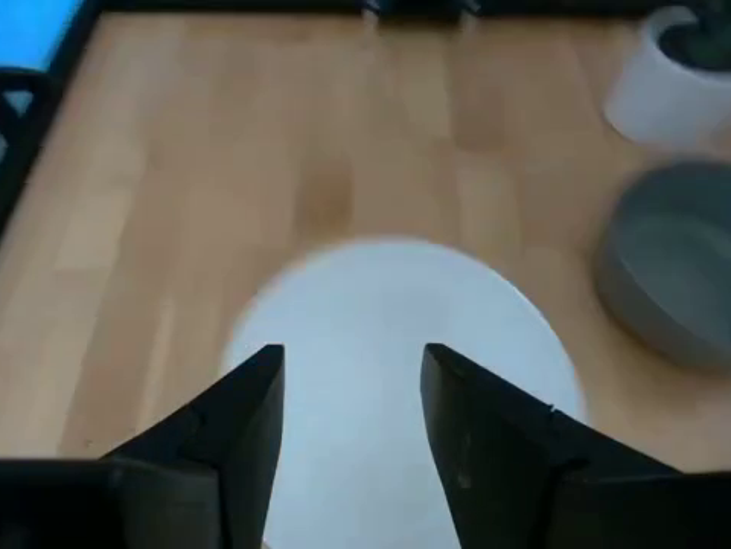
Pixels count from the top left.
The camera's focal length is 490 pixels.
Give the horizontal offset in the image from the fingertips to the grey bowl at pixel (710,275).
right: 11.5 inches
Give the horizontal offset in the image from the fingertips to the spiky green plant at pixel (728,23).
right: 11.7 inches
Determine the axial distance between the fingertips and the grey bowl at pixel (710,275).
10.0 inches
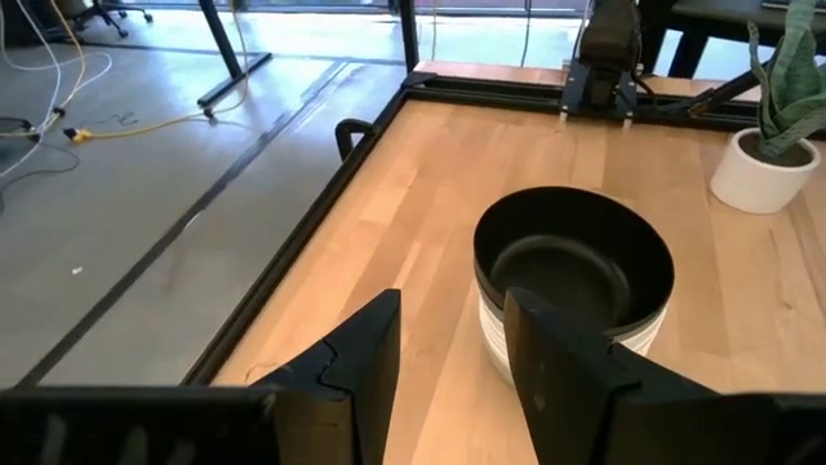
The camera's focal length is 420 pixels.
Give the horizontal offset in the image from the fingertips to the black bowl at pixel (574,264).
right: 5.4 inches
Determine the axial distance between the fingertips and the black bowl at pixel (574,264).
10.3 inches
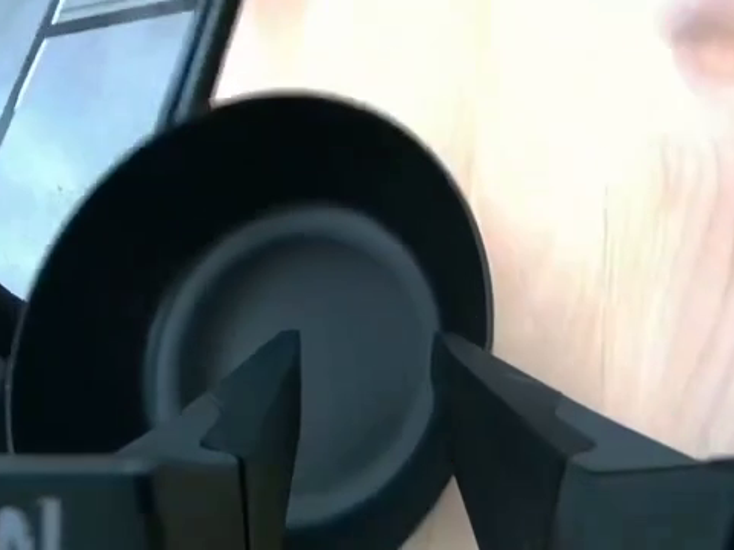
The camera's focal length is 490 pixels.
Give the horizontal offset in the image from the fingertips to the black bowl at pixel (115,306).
left: 3.7 inches
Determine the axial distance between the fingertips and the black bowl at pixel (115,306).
3.3 inches
